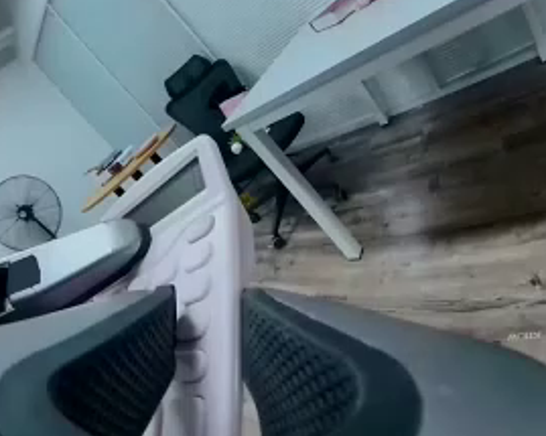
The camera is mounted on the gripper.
(1) whether the spot at pixel [41, 203] is farther from the viewer than the spot at pixel [157, 59]
A. No
B. Yes
Solution: B.
(2) Range to the spot at pixel [431, 78]?
A. 1.6m
B. 3.1m
Solution: A.
(3) Which is the more distant of the spot at pixel [90, 63] and the spot at pixel [181, 104]?
A. the spot at pixel [90, 63]
B. the spot at pixel [181, 104]
Solution: A.
(4) Estimate depth: the spot at pixel [234, 67].
A. 0.4m
B. 0.9m
C. 2.0m
D. 4.3m
Solution: C.
